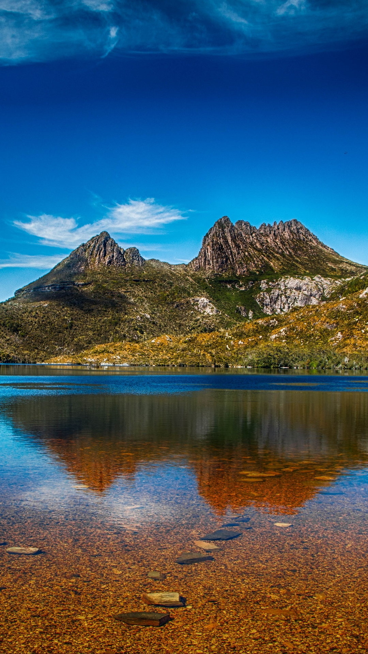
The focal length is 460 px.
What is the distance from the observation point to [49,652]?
6652mm

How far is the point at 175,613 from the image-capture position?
769 centimetres

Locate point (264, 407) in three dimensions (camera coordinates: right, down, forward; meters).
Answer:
(8.04, 8.04, 45.84)

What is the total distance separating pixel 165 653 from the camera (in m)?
6.62

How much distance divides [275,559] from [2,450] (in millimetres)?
16687

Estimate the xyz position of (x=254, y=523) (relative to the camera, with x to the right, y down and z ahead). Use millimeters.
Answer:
(1860, 5210, 12211)

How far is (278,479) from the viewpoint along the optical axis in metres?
17.2

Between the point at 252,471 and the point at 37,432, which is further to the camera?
the point at 37,432

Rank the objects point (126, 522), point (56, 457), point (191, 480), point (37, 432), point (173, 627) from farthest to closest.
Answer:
point (37, 432) → point (56, 457) → point (191, 480) → point (126, 522) → point (173, 627)

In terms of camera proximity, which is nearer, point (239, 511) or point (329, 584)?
point (329, 584)

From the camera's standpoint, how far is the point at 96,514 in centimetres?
1275

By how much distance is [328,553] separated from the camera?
10.3 meters

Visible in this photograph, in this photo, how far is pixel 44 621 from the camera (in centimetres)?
744

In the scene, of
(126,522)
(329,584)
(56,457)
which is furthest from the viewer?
(56,457)

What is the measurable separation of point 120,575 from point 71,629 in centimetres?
190

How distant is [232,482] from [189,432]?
12.8 meters

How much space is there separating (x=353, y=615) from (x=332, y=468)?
484 inches

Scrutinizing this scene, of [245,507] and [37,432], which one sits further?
[37,432]

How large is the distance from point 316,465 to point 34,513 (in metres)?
12.2

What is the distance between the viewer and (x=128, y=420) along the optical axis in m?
35.2

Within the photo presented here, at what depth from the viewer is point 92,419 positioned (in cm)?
3509

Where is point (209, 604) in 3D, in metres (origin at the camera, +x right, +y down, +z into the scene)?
(0.44, 4.83, 7.99)

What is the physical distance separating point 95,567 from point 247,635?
364cm
